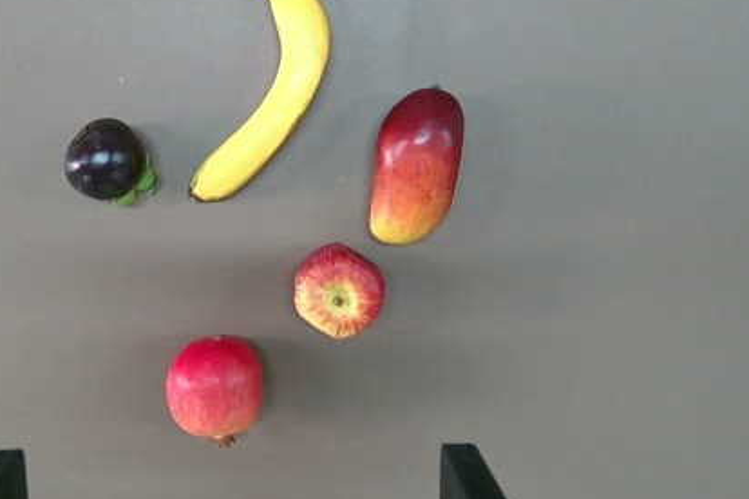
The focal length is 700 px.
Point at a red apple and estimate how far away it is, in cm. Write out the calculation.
Pixel: (339, 288)
Edges: (298, 266), (377, 315)
Size in pixels = sqrt((377 - 298)**2 + (315 - 266)**2) = 93 px
Physical size ~ 6.8 cm
Depth = focal length * physical size / size in pixels = 700 * 6.8 / 93 = 51.2 cm
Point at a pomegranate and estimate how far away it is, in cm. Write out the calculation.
Pixel: (214, 384)
Edges: (214, 337), (214, 442)
Size in pixels = 442 - 337 = 105 px
Physical size ~ 8.0 cm
Depth = focal length * physical size / size in pixels = 700 * 8.0 / 105 = 53.3 cm
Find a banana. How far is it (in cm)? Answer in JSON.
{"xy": [243, 154], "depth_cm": 52.7}
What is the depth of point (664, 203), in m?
0.554
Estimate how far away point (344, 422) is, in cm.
59.3
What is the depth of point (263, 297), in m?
0.581
